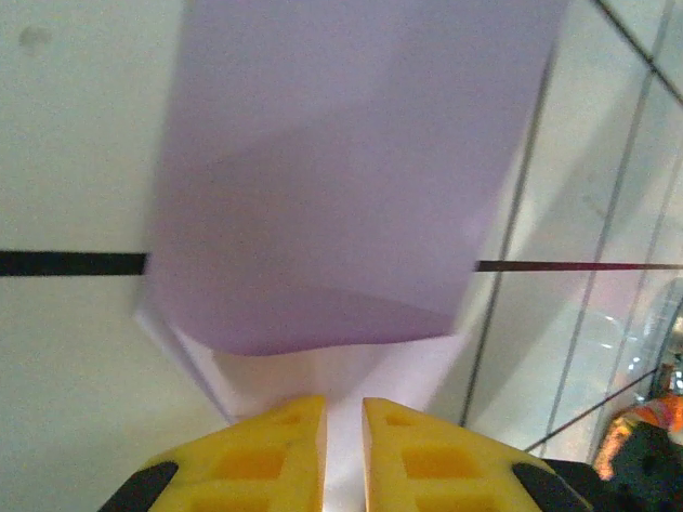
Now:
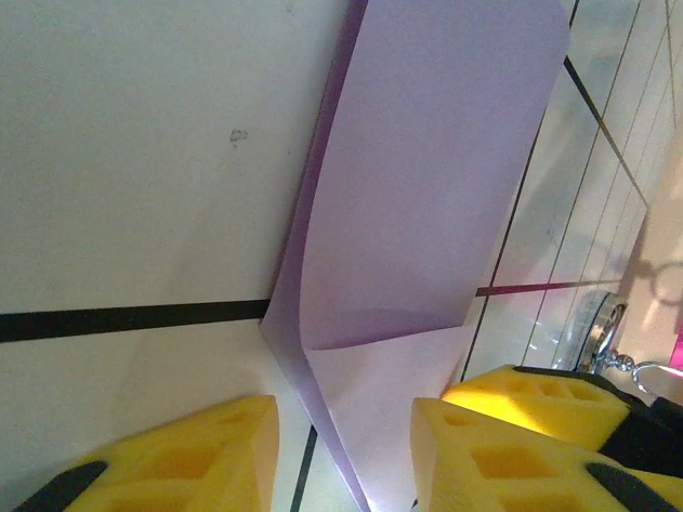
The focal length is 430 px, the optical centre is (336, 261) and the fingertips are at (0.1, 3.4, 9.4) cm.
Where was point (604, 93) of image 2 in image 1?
[653, 28]
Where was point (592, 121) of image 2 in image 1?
[638, 64]
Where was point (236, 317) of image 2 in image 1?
[96, 272]
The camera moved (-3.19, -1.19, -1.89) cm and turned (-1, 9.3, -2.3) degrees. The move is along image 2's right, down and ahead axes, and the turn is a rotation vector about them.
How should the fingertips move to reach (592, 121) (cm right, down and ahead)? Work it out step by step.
Same point in image 1: (638, 64)
Lens distortion: small
Corrected for the turn = (638, 64) rotated by (1, -9.3, 2.3) degrees = (552, 84)
Disparity in x = 552 - 592 = -40 px
Pixels from centre = 552 - 336 = 216 px
Depth = (focal length · move right - pixels from centre · move ahead) / disparity = (430 · (-3.19) - 216 · (-1.89)) / (-40) = (-1371.7 - (-408.24)) / (-40) = -963.46 / (-40) = 24.1 cm
Right of the camera ≈ 14.5 cm
Down from the camera ≈ -7.9 cm
From the fingertips = (right, down, depth) - fingertips = (14.5, -7.9, 24.1) - (0.1, 3.4, 9.4) = (14.4, -11.3, 14.7) cm
Is that point where the fingertips would close? no
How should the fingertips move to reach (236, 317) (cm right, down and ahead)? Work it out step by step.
Same point in image 1: (96, 272)
Lens distortion: small
Corrected for the turn = (96, 272) rotated by (1, -9.3, 2.3) degrees = (-6, 253)
Disparity in x = -6 - 236 = -242 px
Pixels from centre = -6 - 336 = -342 px
Depth = (focal length · move right - pixels from centre · move ahead) / disparity = (430 · (-3.19) - (-342) · (-1.89)) / (-242) = (-1371.7 - 646.38) / (-242) = -2018.08 / (-242) = 8.3 cm
Right of the camera = (x - centre x) · depth / focal length = (236 - 336) · 8.3 / 430 = -1.9 cm
Down from the camera = (y - centre y) · depth / focal length = (317 - 261) · 8.3 / 430 = 1.1 cm
From the fingertips = (right, down, depth) - fingertips = (-1.9, 1.1, 8.3) - (0.1, 3.4, 9.4) = (-2.0, -2.3, -1.1) cm
Is that point where the fingertips would close? no
